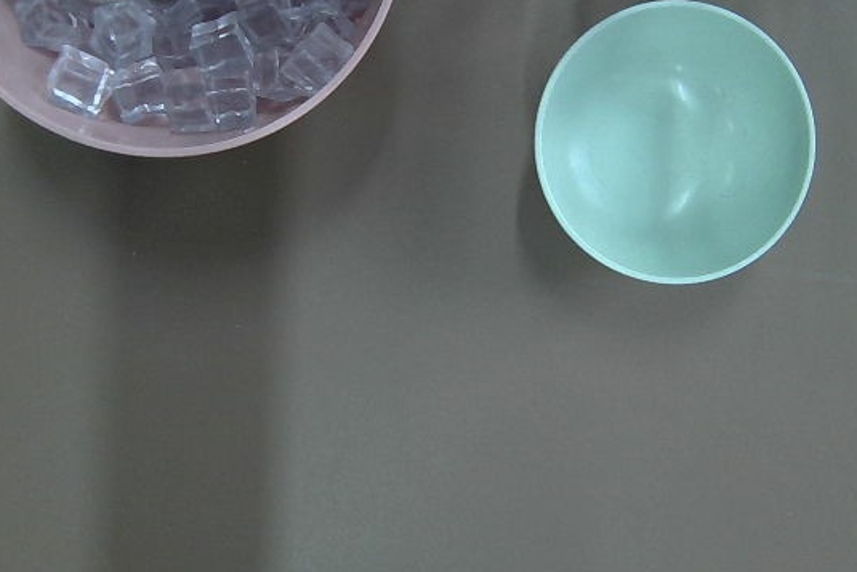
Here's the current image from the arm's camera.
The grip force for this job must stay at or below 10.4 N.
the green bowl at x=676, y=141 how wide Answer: The real-world width of the green bowl at x=676, y=141 is close to 0.137 m.
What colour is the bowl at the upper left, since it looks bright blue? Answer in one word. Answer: Pink
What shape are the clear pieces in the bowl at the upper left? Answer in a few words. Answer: Roughly cube-shaped
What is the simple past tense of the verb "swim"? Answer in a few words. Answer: Swam
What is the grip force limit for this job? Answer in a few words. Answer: 10.4 N
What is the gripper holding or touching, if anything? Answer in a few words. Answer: Nothing that can be seen
